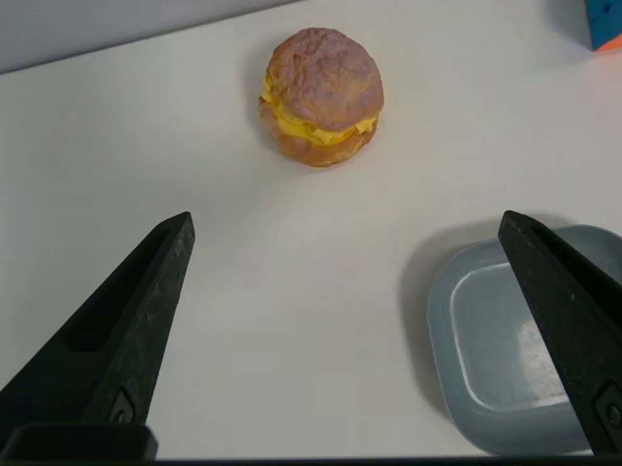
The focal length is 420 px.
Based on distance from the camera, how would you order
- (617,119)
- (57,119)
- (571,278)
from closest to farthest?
(571,278) < (617,119) < (57,119)

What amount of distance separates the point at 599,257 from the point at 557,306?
204 mm

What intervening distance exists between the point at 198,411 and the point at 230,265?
104mm

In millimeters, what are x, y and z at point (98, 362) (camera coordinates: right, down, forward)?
(-36, 22, 71)

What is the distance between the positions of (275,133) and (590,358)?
8.06 inches

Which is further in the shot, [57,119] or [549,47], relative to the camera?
[57,119]

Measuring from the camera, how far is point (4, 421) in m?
0.061

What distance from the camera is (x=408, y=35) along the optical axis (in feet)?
0.926

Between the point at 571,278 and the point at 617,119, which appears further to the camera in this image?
the point at 617,119

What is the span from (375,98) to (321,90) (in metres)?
0.033

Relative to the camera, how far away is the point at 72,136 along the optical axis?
301mm

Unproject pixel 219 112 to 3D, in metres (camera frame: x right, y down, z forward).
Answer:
(-0.063, -0.084, 0.292)

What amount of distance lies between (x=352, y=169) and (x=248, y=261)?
0.310 feet

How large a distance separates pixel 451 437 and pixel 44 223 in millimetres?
319

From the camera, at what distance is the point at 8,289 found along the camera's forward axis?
0.991 feet

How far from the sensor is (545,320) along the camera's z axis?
10.0 cm

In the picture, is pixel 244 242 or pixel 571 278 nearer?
pixel 571 278

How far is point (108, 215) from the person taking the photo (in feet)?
0.973

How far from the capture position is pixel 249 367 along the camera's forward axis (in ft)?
0.933

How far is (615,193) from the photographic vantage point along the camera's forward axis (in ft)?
0.877

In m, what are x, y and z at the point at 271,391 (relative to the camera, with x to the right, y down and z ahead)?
(-0.027, 0.108, 0.283)

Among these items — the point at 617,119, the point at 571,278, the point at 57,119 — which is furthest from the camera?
the point at 57,119

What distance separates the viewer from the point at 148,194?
29.4 cm
